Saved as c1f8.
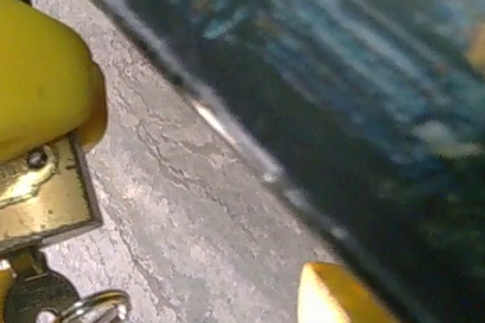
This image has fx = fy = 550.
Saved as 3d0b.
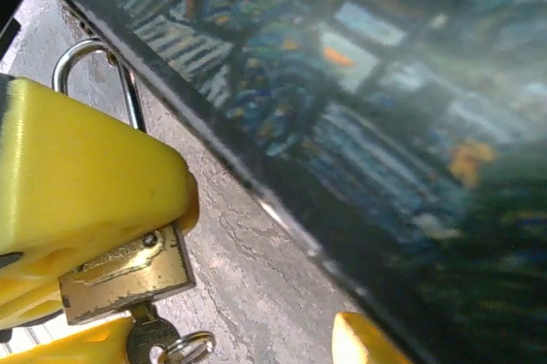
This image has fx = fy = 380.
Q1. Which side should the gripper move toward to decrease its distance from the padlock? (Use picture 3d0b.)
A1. left

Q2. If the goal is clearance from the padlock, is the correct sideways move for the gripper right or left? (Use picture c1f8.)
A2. right

